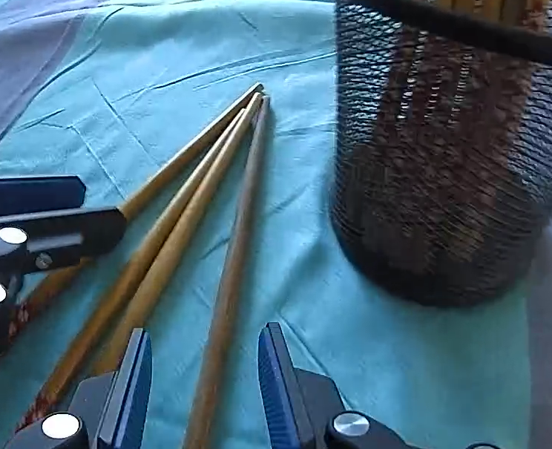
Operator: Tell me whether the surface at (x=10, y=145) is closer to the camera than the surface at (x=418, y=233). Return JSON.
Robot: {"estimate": false}
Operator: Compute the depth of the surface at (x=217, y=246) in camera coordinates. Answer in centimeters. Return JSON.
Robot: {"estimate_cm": 16.2}
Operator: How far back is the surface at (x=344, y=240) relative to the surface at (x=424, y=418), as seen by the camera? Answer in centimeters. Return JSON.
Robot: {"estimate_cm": 3.6}
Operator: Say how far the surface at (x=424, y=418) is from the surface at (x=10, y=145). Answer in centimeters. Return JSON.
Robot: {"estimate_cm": 22.5}
